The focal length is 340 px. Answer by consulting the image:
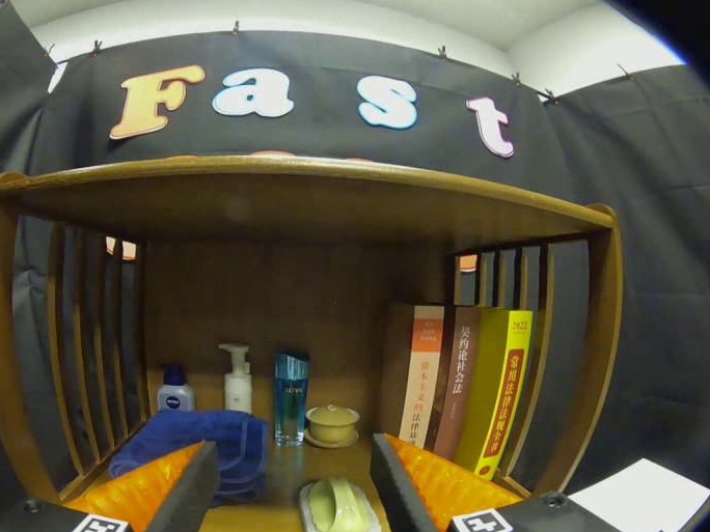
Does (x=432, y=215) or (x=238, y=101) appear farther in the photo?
(x=238, y=101)

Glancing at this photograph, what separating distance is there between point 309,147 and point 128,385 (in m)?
0.77

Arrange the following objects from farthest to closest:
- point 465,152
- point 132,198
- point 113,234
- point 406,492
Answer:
point 465,152, point 113,234, point 132,198, point 406,492

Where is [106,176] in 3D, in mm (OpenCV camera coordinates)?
(-167, -81, 185)

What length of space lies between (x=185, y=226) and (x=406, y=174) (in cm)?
28.4

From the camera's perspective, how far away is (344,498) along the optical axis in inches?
10.11

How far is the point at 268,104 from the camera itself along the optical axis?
86.4 cm

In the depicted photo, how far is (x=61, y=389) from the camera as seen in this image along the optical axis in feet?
0.77

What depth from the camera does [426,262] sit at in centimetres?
59.6

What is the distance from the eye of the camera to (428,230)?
0.40 metres

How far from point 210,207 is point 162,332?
32.1cm

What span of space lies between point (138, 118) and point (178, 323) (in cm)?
76.0

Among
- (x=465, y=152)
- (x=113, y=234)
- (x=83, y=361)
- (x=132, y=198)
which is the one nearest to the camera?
(x=132, y=198)

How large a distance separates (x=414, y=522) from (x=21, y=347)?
3.350 feet

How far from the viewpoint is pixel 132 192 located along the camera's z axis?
22.2 centimetres

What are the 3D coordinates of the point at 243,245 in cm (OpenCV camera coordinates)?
(-17.8, -4.2, 53.0)

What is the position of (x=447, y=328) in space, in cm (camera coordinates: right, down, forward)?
(12.4, 8.9, 42.7)

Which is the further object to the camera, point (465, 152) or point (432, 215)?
point (465, 152)

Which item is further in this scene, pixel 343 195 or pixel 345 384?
pixel 345 384

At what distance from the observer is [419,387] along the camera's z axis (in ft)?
1.30

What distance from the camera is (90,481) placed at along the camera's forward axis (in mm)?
230

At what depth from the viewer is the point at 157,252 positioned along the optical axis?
0.49 m

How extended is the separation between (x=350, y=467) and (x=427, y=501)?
1.338 feet
